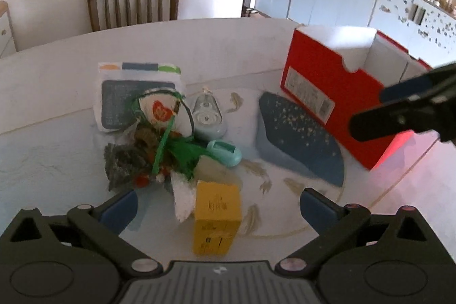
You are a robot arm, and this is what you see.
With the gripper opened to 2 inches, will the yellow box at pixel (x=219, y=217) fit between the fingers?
yes
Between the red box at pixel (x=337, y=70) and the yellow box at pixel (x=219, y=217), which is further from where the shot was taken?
the red box
